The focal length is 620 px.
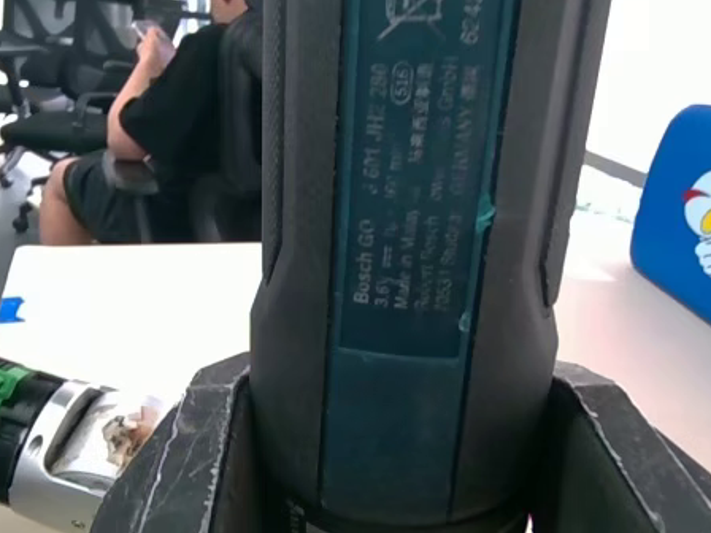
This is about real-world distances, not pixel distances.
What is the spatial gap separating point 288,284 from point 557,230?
0.028 m

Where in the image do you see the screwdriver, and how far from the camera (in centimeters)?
(415, 178), 6.0 centimeters

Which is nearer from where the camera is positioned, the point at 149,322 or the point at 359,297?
the point at 359,297

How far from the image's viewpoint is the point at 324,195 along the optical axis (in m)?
0.061

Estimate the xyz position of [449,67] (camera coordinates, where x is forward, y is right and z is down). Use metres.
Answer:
(0.058, 0.009, -0.018)

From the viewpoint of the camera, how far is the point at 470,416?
0.215 feet

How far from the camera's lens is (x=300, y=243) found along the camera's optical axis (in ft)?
0.207

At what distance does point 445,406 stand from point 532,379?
1.1cm

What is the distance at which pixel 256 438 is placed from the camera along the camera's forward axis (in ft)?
0.248

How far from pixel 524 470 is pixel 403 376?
0.074 ft

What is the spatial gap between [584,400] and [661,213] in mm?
666

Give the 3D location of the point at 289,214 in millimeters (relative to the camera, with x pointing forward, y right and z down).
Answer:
(63, -7, -5)

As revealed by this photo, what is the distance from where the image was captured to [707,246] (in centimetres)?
59.8

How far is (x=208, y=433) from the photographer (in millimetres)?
66

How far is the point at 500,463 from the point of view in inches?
2.75

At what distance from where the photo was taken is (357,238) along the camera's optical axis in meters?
0.061

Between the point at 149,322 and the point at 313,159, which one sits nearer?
the point at 313,159

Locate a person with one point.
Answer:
[178,100]
